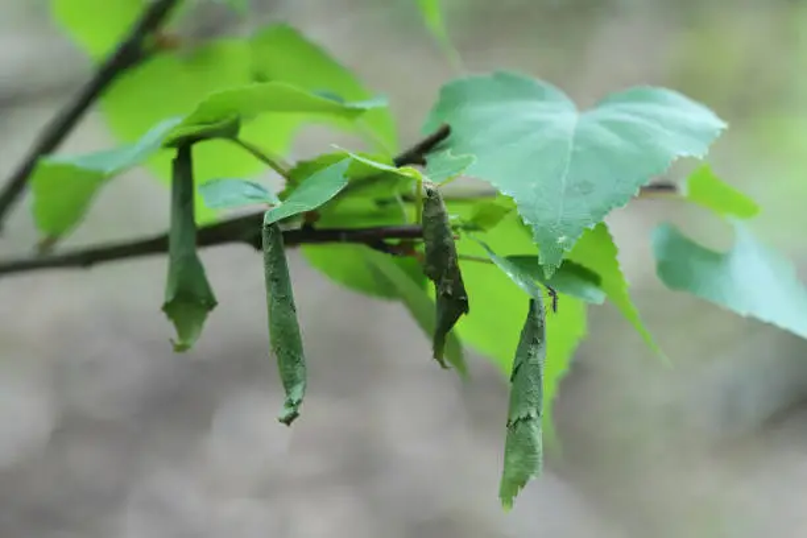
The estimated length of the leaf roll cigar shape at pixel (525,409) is 32 mm.
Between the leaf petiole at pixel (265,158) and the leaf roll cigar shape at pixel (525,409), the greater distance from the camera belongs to the leaf petiole.
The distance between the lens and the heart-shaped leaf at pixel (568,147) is 215 mm.
